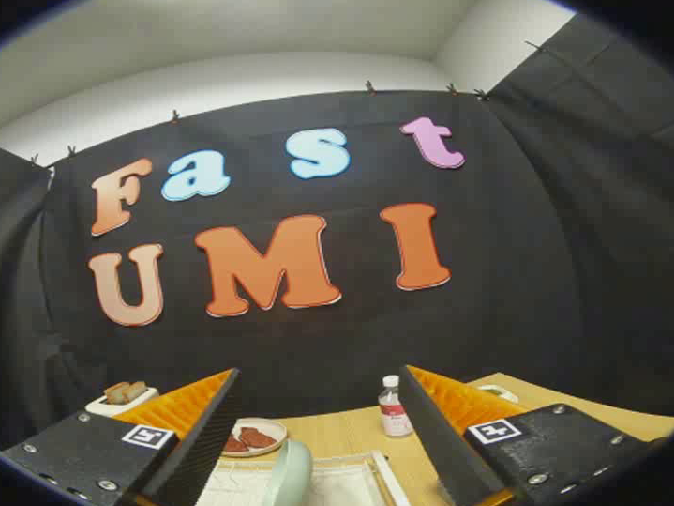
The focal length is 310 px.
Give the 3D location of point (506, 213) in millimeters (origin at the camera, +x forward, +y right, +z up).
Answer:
(869, 544, 148)

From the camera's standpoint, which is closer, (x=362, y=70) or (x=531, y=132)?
(x=531, y=132)

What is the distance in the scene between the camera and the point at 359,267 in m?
0.802

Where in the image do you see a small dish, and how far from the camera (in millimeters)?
(255, 437), 549 millimeters

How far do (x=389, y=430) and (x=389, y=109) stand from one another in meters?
1.075

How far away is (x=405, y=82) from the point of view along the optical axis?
51.28 inches

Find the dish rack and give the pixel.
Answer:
(349,503)

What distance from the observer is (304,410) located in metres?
0.702

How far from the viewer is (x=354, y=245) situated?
815 millimetres

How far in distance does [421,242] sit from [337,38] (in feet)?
4.702

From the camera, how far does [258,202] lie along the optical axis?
0.838 m

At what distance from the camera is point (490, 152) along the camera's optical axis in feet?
3.049

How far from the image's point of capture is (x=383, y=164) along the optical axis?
893 mm

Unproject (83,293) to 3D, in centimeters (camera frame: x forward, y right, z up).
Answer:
(73.9, -81.6, -14.1)

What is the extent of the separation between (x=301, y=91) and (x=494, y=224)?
3.328ft

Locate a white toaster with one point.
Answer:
(122, 397)

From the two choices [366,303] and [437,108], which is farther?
[437,108]

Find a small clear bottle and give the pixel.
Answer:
(394, 406)

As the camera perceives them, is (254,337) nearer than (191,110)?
Yes

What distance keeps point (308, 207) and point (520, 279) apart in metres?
0.680

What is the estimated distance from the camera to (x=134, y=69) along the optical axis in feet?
3.609
